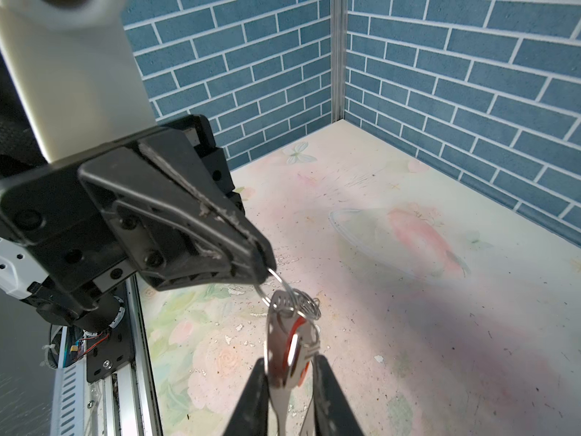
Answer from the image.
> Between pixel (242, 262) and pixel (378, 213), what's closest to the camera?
pixel (242, 262)
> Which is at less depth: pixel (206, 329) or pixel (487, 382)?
pixel (487, 382)
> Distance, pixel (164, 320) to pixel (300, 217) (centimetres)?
33 cm
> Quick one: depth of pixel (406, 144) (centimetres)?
69 cm
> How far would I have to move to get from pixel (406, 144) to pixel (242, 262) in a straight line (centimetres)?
72 cm
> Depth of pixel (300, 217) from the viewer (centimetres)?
56 cm
